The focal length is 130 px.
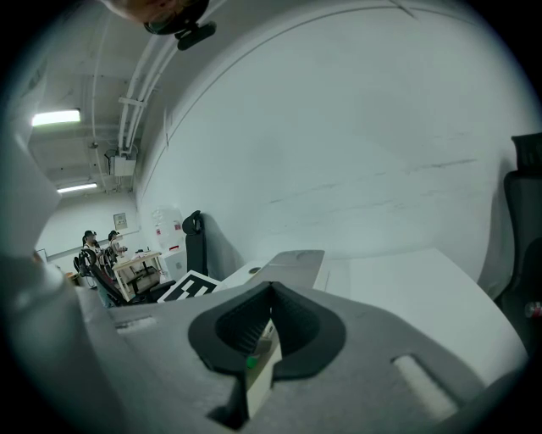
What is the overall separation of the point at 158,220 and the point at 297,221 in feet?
4.362

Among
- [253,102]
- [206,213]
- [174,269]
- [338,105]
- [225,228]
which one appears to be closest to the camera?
[338,105]

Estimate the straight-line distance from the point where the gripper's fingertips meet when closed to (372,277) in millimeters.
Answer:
411

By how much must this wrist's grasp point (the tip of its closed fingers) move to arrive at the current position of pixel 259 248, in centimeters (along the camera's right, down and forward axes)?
(-7.0, 13.1, 61.6)

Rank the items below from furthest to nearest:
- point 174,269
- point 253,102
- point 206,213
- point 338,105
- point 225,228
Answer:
point 174,269 → point 206,213 → point 225,228 → point 253,102 → point 338,105

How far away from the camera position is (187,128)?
0.916m

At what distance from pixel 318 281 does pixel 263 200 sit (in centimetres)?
46.3

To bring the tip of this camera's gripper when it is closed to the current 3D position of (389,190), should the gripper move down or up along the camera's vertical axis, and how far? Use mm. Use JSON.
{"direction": "up", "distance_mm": 152}

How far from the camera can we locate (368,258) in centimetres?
42.4

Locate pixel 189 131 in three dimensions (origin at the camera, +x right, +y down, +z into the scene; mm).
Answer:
(-754, -768, 907)

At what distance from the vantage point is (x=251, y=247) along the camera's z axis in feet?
2.458

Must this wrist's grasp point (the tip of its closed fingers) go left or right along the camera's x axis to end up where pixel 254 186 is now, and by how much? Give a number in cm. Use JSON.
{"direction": "left", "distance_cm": 9.1}

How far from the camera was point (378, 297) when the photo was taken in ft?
0.793

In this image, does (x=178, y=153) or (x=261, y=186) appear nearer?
(x=261, y=186)

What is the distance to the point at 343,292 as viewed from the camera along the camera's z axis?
313 millimetres

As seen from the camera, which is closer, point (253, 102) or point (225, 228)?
point (253, 102)

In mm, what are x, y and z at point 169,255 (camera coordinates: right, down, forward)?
(-980, 367, 997)

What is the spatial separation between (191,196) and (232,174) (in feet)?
1.777

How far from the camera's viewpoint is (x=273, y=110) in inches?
20.95

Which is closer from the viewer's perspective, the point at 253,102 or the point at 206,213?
the point at 253,102

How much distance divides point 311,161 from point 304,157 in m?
0.036

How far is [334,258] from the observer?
0.520 meters

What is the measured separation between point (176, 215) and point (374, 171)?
1.591m

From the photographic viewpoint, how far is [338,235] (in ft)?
1.645

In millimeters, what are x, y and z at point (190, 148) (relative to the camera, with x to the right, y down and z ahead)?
(-704, -586, 913)

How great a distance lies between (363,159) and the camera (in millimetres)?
404

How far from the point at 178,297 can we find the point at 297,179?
55.1 centimetres
